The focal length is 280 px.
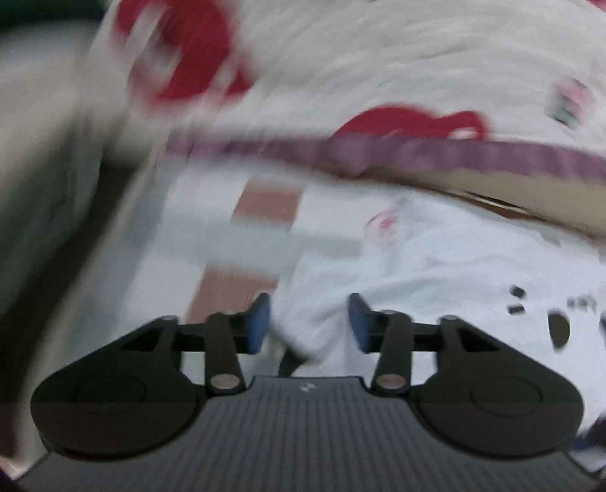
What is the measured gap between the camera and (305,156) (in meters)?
0.35

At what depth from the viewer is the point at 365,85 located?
30.5 cm

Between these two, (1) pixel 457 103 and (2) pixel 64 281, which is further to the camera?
(1) pixel 457 103

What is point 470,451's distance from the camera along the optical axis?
0.118 feet

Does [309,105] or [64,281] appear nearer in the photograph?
[64,281]

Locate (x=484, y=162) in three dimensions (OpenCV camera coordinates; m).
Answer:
(0.237, -0.114, 0.315)

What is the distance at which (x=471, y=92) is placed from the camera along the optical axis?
26.3 centimetres

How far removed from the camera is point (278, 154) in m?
0.34

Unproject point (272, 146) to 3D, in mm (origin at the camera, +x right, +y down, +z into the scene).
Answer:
(-45, -132, 355)

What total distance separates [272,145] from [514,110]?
1.056 feet

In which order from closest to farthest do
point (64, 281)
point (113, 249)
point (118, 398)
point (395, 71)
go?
point (118, 398) < point (64, 281) < point (113, 249) < point (395, 71)

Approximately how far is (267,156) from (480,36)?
305 millimetres

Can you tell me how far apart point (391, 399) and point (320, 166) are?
1.039 feet

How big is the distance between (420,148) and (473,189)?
0.345 feet

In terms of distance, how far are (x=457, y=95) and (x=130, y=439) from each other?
0.39m

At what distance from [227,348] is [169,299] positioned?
0.14 m

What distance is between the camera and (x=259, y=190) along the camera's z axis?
29.1 centimetres

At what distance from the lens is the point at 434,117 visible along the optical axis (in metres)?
0.30

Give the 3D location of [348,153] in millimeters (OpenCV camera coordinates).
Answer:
(53, -123, 354)

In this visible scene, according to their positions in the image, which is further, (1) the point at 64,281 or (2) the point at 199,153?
(2) the point at 199,153

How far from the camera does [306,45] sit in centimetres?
28.7

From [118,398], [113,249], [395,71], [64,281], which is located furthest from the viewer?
[395,71]

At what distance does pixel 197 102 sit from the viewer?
1.134 feet
